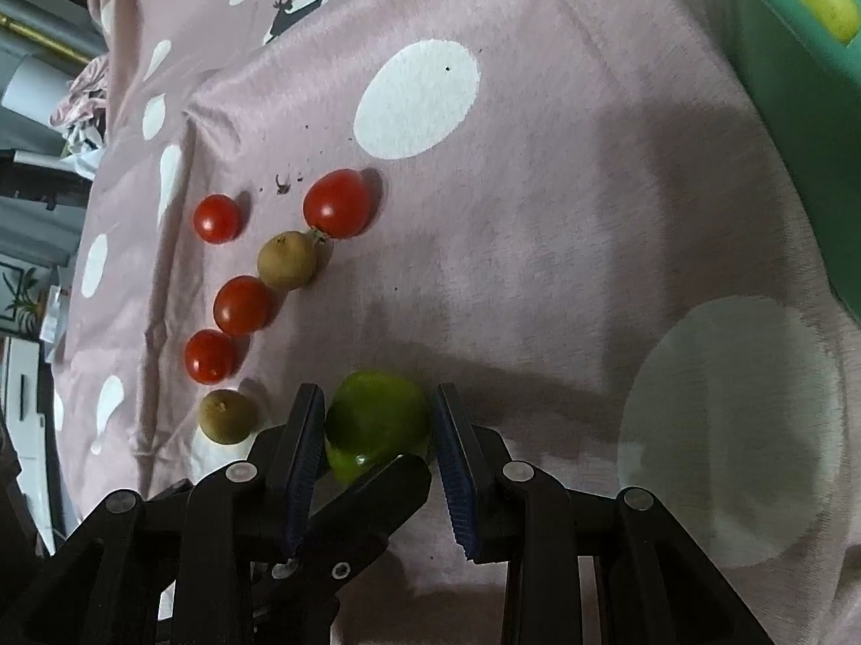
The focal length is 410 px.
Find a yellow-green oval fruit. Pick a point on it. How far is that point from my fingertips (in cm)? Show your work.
Where the fingertips would meet: pixel (379, 402), depth ≈ 12.9 cm
Yellow-green oval fruit: pixel (286, 261), depth ≈ 16.8 cm
Forward = object depth - fingertip depth = 16.8 - 12.9 = 3.9 cm
Right of the fingertips ≈ -3.8 cm
Down from the fingertips ≈ -4.8 cm
Straight-line distance = √(forward² + right² + down²) = √(3.9² + (-3.8)² + (-4.8)²) = 7.3 cm
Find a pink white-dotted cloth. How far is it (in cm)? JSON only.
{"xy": [468, 17], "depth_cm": 16.5}
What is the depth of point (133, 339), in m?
0.274
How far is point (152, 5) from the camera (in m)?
0.418
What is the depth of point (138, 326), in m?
0.272
